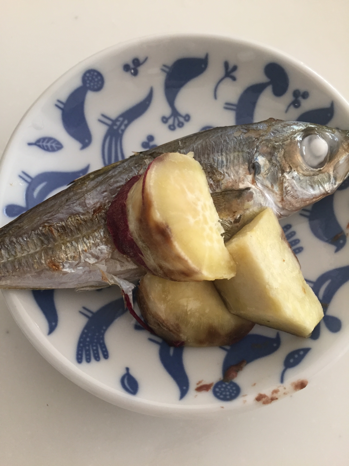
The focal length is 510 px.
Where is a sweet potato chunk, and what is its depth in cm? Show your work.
Pixel: (172, 222)
Endpoints: (146, 171), (203, 279)
Size in the image = √((203 - 146)² + (279 - 171)²) = 122 px
Real size ≈ 4.5 cm
Depth = focal length · real size / size in the image = 510 · 4.5 / 122 = 18.8 cm
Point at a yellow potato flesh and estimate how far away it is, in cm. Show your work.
Pixel: (269, 279)
Endpoints: (244, 226), (295, 334)
Size in the image = √((295 - 244)² + (334 - 226)²) = 119 px
Real size ≈ 4.7 cm
Depth = focal length · real size / size in the image = 510 · 4.7 / 119 = 20.1 cm
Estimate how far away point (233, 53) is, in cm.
24.5
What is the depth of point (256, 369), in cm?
21.5
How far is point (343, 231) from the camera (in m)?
0.23
